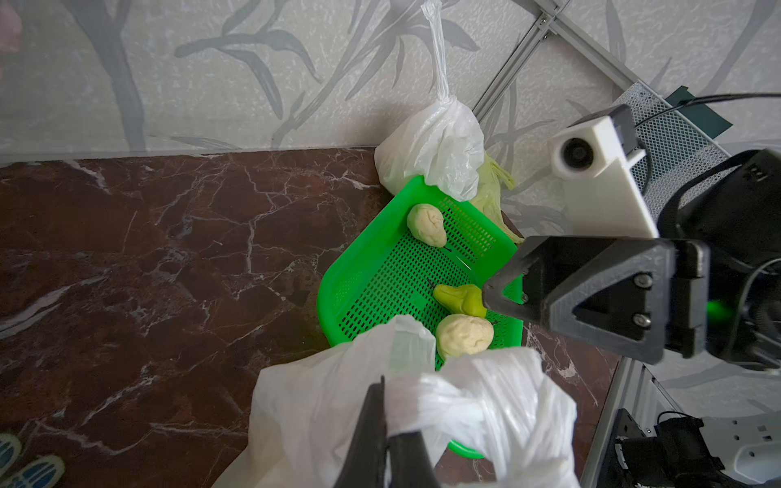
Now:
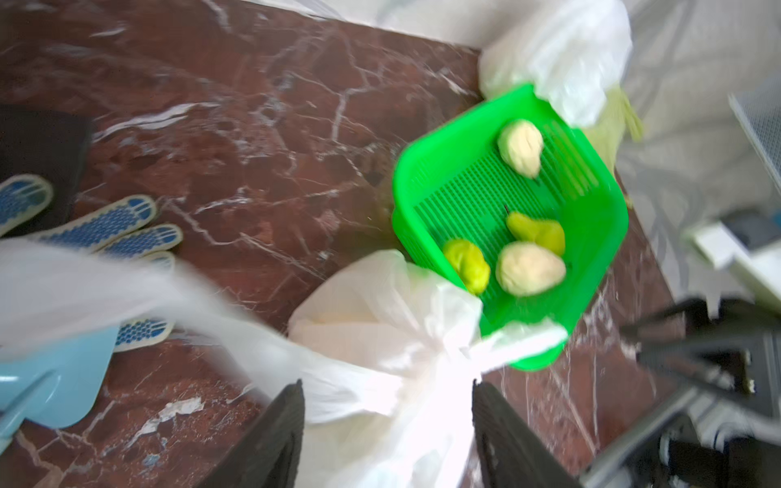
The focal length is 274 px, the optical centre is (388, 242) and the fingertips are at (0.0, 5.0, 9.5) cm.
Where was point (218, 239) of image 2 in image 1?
[118, 446]
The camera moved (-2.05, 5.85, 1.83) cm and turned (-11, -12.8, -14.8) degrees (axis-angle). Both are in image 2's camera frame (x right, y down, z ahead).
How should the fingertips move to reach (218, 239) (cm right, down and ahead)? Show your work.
Match in image 1: (118, 446)
Lens distortion: small, but non-square pixels can throw off triangulation
Depth ≈ 28.9 cm
Right of the camera = (x - centre x) * depth / focal length = (218 - 388) * 28.9 / 274 = -17.9 cm
Down from the camera = (y - centre y) * depth / focal length = (239 - 242) * 28.9 / 274 = -0.3 cm
From the fingertips = (right, down, depth) - fingertips = (-17.9, -0.3, 28.9) - (0.0, 5.0, 9.5) = (-17.9, -5.3, 19.4) cm
Is that point where the fingertips would close? no
